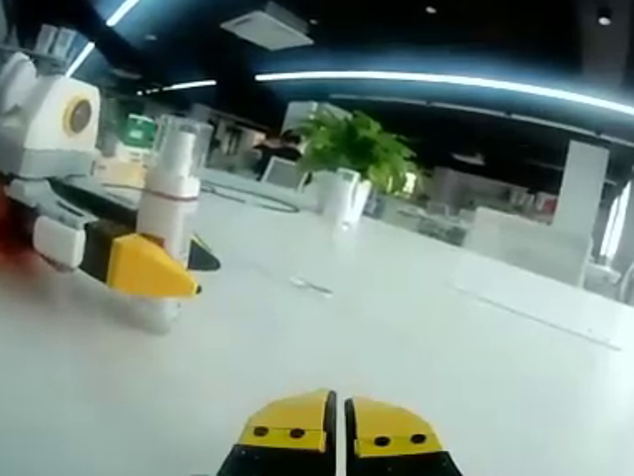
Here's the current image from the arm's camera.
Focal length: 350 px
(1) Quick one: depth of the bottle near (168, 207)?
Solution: About 0.174 meters.
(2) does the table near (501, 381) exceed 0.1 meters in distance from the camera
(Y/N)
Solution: Y.
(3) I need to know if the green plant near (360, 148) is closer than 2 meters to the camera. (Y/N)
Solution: Y.
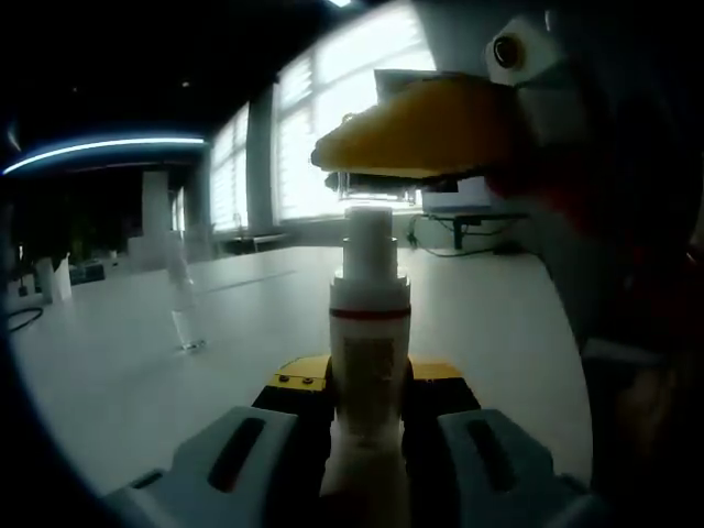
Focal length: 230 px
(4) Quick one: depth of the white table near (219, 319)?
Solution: About 0.270 meters.
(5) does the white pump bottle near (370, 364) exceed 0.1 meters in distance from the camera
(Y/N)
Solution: N.
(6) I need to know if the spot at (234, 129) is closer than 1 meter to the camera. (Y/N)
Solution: N.
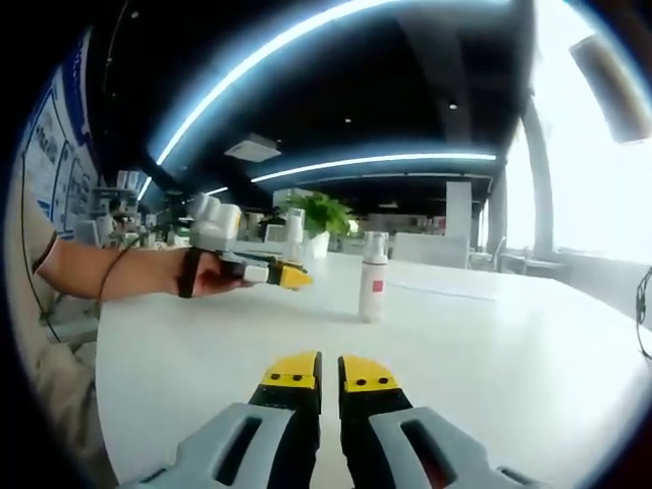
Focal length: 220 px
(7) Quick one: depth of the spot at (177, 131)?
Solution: About 2.454 meters.
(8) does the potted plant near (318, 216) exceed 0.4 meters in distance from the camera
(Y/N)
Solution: Y.
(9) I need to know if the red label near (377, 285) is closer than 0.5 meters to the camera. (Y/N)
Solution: Y.
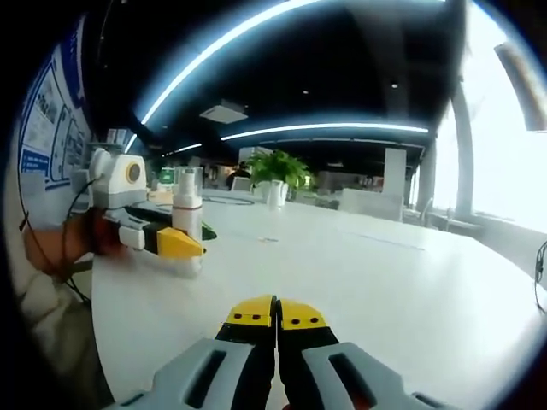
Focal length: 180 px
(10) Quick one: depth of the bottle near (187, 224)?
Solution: About 0.163 meters.
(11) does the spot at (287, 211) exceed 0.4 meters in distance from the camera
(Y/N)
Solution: Y.
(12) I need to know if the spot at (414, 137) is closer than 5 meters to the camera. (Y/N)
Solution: Y.
